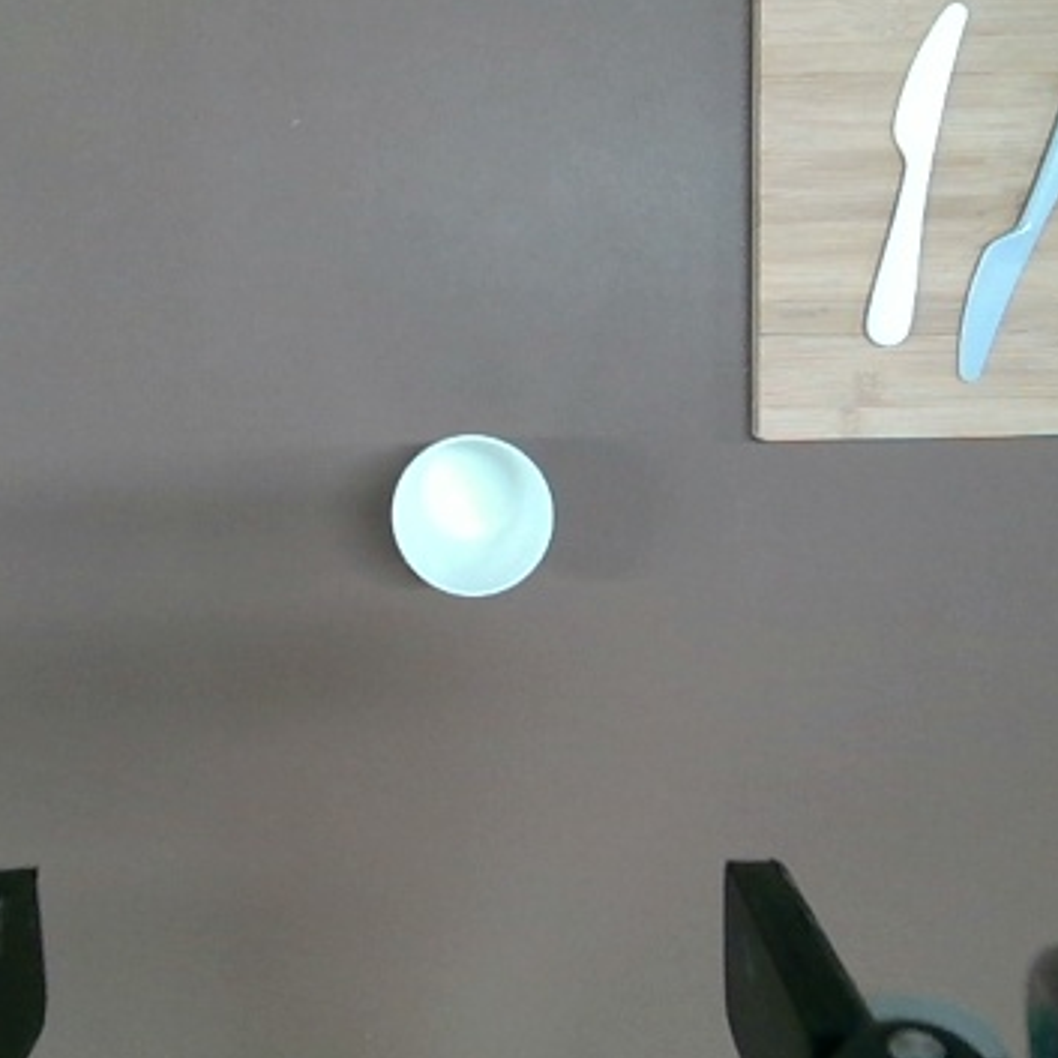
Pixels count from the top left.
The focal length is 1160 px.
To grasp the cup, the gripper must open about eight centimetres.
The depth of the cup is fifty-eight centimetres.
